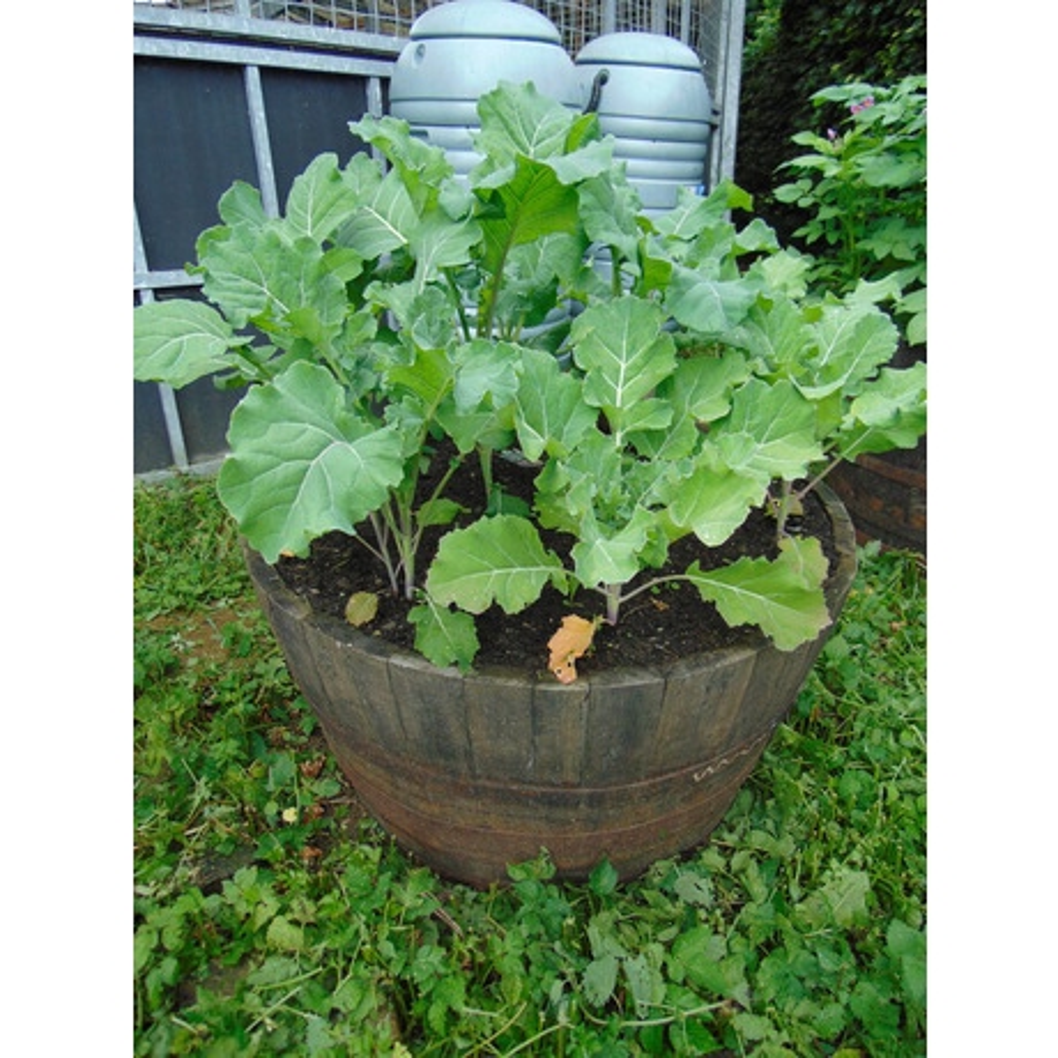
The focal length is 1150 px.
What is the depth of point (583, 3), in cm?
418.2
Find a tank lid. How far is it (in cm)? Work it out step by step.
Position in the image: (640, 51)
Opposite edges: (580, 49), (700, 60)
Size in pixels = √((700 - 580)² + (60 - 49)²) = 121 px
Physical size ≈ 38.0 cm
Distance from the camera = focal length · physical size / size in pixels = 1150 · 38.0 / 121 = 361.2 cm
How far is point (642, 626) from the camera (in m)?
1.771
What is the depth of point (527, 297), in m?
1.964
